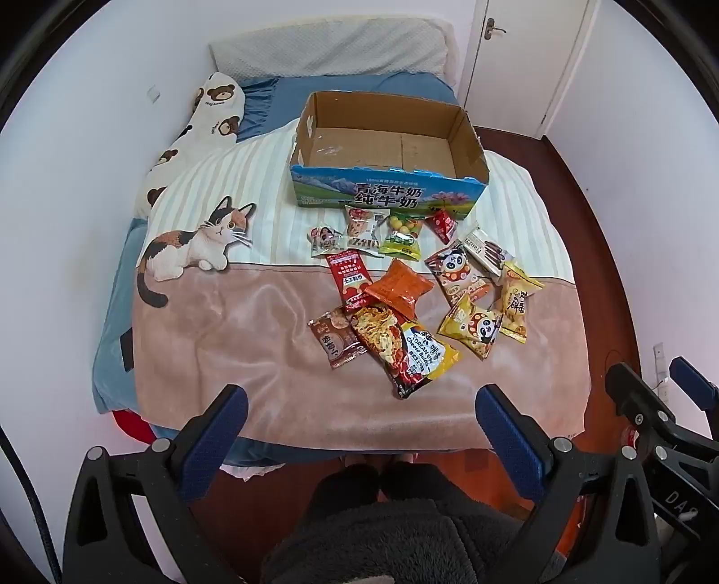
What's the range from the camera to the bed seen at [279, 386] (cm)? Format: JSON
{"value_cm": 37.6}
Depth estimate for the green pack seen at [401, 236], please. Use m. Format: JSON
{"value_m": 0.455}
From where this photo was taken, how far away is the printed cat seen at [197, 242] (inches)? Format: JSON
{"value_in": 16.8}
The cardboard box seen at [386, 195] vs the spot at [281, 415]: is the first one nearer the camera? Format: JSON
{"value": false}
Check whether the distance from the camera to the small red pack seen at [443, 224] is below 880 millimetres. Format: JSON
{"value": true}
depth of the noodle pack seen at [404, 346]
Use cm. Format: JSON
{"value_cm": 38.5}
